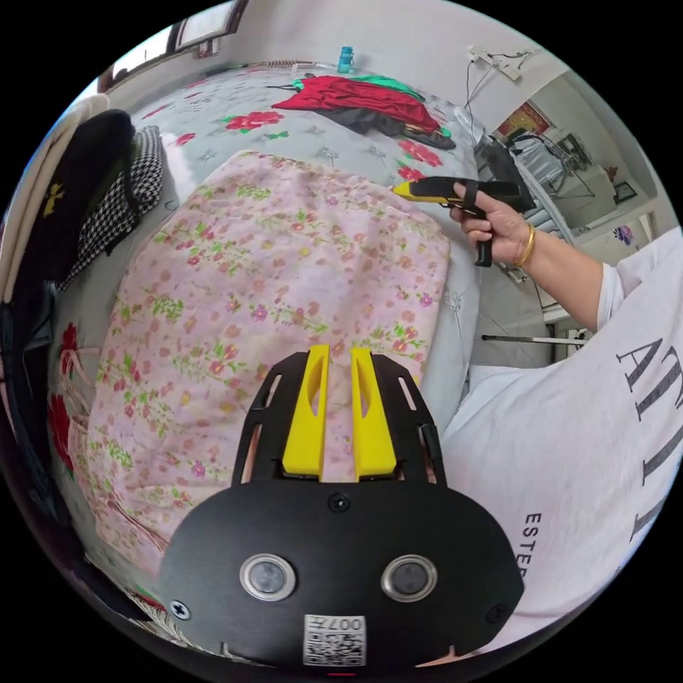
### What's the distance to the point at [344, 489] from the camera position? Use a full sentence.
The point at [344, 489] has a depth from the camera of 0.049 metres.

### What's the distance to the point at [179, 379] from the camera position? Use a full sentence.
The point at [179, 379] has a depth from the camera of 0.159 metres.

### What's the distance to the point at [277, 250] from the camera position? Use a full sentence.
The point at [277, 250] has a depth from the camera of 0.197 metres.

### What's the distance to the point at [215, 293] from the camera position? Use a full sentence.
The point at [215, 293] has a depth from the camera of 0.178 metres.

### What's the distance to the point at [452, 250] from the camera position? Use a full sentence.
The point at [452, 250] has a depth from the camera of 0.272 metres.

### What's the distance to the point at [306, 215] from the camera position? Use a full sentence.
The point at [306, 215] has a depth from the camera of 0.209 metres.

